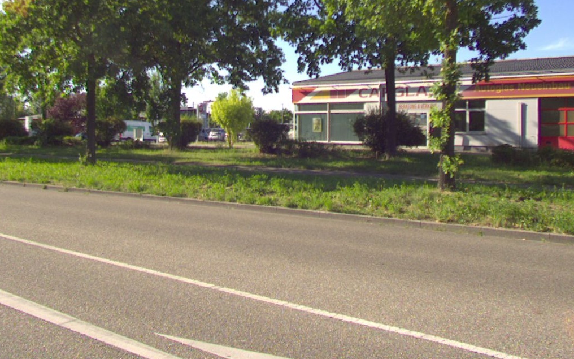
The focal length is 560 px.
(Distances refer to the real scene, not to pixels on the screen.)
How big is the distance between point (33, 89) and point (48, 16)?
4370 mm

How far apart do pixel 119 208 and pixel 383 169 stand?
10.2 meters

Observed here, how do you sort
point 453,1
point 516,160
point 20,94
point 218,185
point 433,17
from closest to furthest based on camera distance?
point 453,1 < point 433,17 < point 218,185 < point 20,94 < point 516,160

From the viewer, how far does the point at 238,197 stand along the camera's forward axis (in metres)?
12.8

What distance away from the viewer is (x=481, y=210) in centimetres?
1049

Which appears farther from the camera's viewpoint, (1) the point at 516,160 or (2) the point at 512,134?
(2) the point at 512,134

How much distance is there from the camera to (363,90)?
34.4m

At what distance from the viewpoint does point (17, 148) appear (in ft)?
125

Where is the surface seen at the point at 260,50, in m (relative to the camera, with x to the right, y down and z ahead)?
(-1.52, -7.11, 31.44)

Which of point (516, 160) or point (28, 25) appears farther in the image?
point (516, 160)

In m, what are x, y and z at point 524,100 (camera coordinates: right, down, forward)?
(12.01, -3.99, 29.79)

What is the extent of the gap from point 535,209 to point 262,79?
21657mm

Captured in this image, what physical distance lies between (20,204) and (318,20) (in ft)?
39.6

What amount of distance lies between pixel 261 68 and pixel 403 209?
16.2m

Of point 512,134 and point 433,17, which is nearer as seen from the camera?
point 433,17

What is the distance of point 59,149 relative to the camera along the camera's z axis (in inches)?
1402

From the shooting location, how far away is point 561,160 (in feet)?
63.0

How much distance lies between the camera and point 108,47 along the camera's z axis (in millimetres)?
15873

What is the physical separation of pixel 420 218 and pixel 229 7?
1728 cm

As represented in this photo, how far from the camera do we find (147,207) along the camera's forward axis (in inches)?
481

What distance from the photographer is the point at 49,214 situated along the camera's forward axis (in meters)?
10.7

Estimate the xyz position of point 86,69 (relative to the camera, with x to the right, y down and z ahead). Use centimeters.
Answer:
(-706, -372, 1906)

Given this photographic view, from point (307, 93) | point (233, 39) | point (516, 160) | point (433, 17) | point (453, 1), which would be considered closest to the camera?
point (453, 1)
